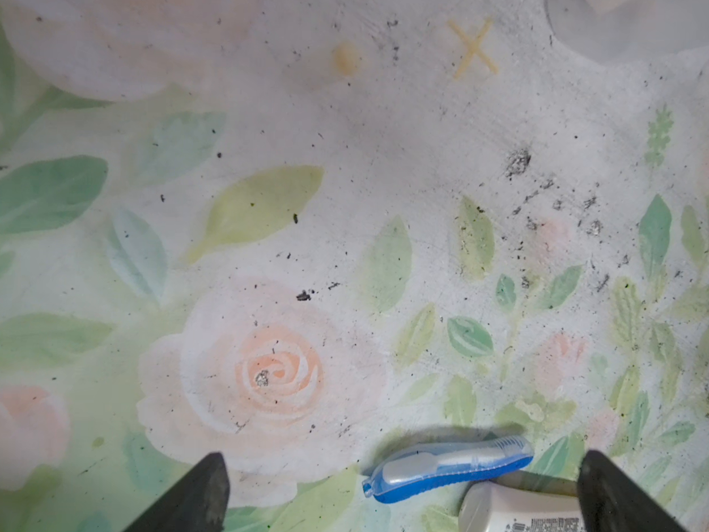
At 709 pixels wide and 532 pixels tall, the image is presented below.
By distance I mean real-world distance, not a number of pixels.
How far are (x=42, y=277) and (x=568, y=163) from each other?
0.248 metres

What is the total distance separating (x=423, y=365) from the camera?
0.688ft

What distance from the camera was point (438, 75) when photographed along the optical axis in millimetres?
176

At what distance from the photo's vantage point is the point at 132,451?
0.185 meters

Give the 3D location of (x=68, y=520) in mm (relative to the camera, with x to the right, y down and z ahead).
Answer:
(-121, 102, 185)

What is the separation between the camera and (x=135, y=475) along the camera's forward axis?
18.7 centimetres

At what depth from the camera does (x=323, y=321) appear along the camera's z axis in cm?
19.1

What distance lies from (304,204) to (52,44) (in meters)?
0.097

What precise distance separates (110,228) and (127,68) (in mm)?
56

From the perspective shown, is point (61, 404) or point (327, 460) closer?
point (61, 404)

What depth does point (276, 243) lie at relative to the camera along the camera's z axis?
177 millimetres

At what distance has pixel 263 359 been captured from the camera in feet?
0.618

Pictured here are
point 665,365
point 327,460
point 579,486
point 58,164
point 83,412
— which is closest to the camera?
point 579,486

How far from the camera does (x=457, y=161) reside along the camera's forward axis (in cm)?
18.7

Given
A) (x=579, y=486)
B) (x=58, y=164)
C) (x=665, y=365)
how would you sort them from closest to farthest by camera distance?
(x=579, y=486), (x=58, y=164), (x=665, y=365)

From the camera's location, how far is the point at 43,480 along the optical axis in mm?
179

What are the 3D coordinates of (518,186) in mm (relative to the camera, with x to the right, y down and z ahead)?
(90, -41, 198)

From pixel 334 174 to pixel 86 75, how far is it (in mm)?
93

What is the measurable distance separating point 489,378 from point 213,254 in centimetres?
16.4

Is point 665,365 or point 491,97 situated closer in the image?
point 491,97

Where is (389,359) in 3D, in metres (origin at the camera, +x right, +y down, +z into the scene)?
(0.020, 0.046, 0.204)

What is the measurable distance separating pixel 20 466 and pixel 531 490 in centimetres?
27.7
